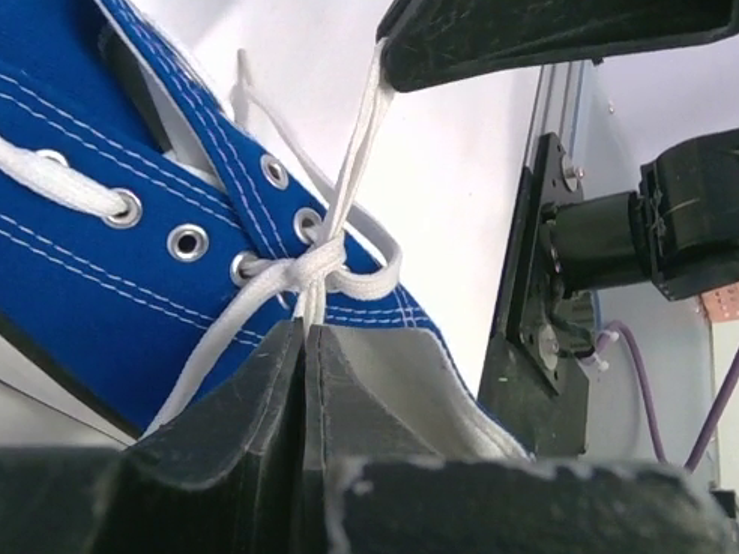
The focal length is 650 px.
Operator: the depth at pixel (66, 45) (m)? Tell me briefly.
Robot: Pixel (66, 45) sits about 0.138 meters away.
Operator: Tell me which of pixel (50, 362) and pixel (425, 398) sits nearer to the lens. Tell me briefly.
Robot: It's pixel (50, 362).
Operator: How far is pixel (66, 45) from pixel (107, 48) (m)? Tell me briefly.
Robot: 0.009 meters or so.
